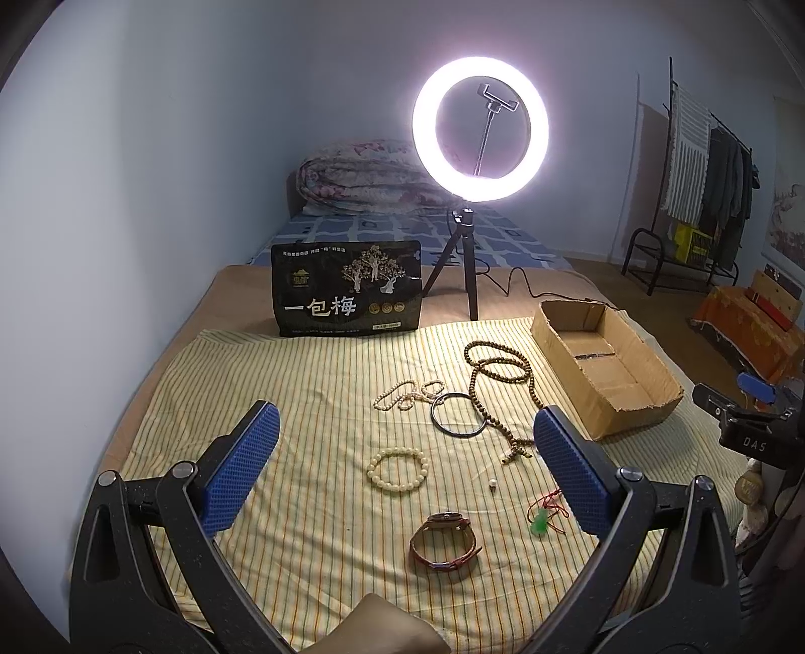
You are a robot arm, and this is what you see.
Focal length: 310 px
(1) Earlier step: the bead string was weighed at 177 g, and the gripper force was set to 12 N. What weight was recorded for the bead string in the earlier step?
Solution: 177 g
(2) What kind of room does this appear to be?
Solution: A bedroom
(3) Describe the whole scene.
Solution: Several pieces of jewelry, including bead strings, a bracelet and a watch, are spread on a striped cloth between two blue-padded gripper fingers. A black package, an open cardboard box and a lit ring light on a tripod stand around them. Behind is a bed with bedding piled on it, and clothes hang on a rack to the right.
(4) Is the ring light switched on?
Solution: Yes, it is on
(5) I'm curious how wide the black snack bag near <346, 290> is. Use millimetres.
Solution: 148mm.
